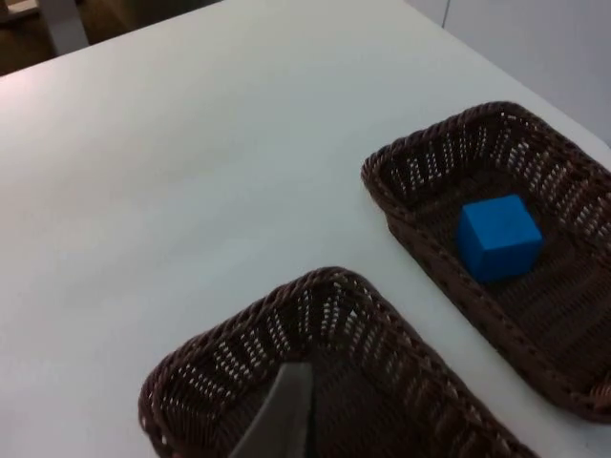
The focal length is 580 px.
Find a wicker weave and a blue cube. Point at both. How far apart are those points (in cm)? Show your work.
Wicker weave: pixel (546, 317), depth ≈ 49.3 cm
Blue cube: pixel (499, 240), depth ≈ 47.5 cm
Gap across the image ≈ 7.8 cm
Depth gap = 49.3 − 47.5 = 1.8 cm
Straight-line distance = √(gap across the image² + depth gap²) = √(7.8² + 1.8²) = 8.0 cm
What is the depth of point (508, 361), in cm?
47.6
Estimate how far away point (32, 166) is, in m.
0.610
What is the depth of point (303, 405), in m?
0.096
